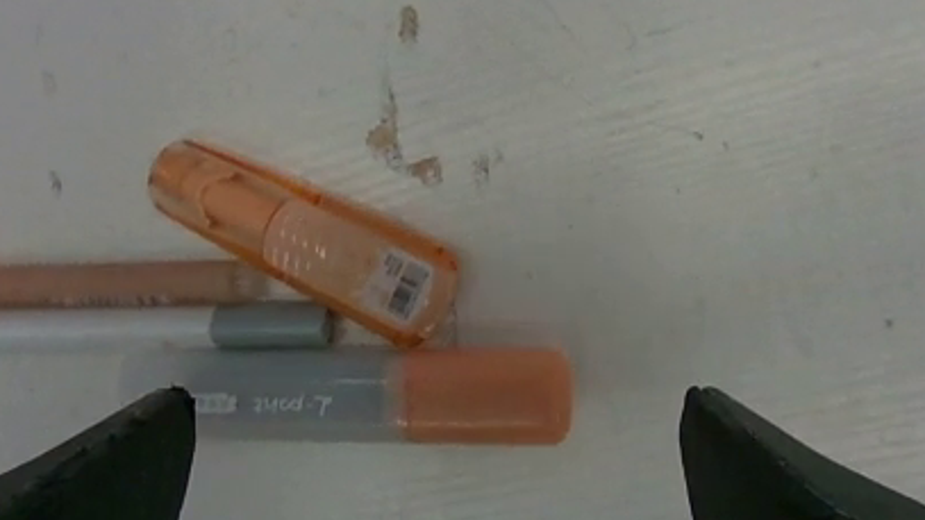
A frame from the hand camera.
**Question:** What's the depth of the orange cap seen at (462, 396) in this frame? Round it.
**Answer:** 22 centimeters

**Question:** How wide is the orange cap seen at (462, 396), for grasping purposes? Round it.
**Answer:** 2 centimeters

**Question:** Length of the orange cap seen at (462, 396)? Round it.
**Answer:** 4 centimeters

